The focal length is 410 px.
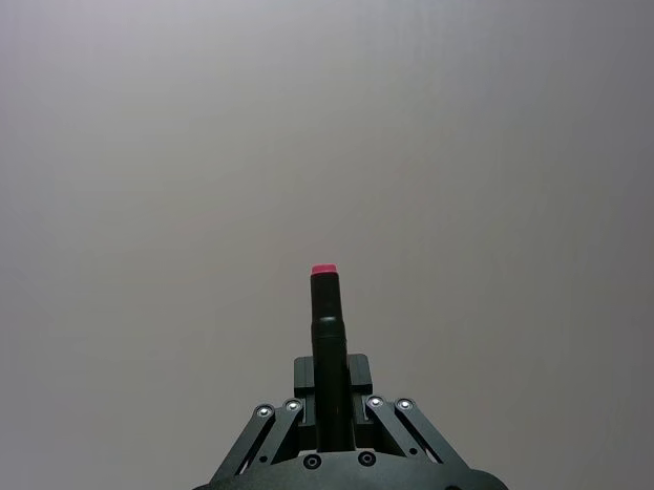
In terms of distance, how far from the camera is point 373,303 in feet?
1.13

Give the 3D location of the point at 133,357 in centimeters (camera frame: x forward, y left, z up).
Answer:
(42.0, 19.9, -11.6)

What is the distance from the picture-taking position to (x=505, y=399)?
12.33 inches

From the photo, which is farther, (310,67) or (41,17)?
(41,17)

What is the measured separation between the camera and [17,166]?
1.486 ft

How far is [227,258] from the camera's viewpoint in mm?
386

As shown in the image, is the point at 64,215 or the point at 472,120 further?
the point at 64,215

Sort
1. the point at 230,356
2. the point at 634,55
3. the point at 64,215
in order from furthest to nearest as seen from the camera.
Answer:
the point at 64,215
the point at 230,356
the point at 634,55

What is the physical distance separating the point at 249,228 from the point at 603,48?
30.2 cm

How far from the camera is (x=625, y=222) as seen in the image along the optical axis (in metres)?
0.29

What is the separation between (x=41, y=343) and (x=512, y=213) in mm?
497

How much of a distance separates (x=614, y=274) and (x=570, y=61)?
0.15 metres

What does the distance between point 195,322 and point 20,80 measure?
336 mm

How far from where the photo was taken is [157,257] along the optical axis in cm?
40.7

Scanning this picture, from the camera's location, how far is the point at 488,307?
31.6 cm

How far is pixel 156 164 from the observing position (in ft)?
1.33

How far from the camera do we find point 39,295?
451 mm

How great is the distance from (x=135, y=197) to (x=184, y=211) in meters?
0.06

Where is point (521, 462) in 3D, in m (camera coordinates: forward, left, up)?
(0.311, -0.146, -0.164)

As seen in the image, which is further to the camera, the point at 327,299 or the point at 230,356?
the point at 230,356

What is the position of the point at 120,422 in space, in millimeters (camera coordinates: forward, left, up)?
(427, 218, -187)

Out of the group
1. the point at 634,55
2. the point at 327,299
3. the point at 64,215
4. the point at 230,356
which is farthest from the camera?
the point at 64,215

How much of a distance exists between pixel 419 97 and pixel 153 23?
0.28 meters
